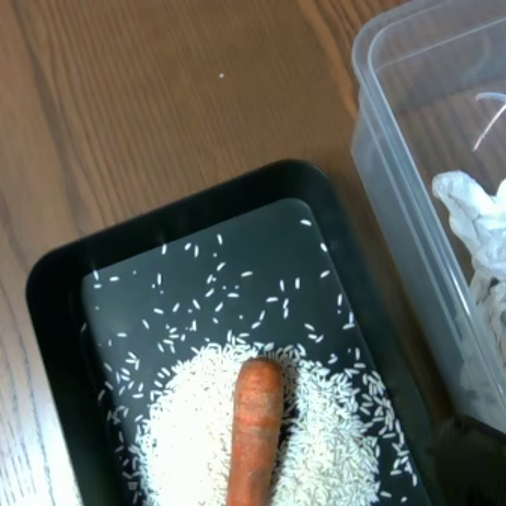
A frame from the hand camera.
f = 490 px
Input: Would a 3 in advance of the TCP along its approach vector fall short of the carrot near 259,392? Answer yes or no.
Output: Yes.
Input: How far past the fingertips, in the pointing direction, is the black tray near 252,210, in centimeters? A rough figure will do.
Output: Approx. 23 cm.
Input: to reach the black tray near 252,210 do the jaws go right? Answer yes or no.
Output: Yes.
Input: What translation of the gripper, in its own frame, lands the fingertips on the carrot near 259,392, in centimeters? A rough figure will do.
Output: 3 cm to the right, then 10 cm down, then 14 cm forward.
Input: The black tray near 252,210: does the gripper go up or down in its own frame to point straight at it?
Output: Down.
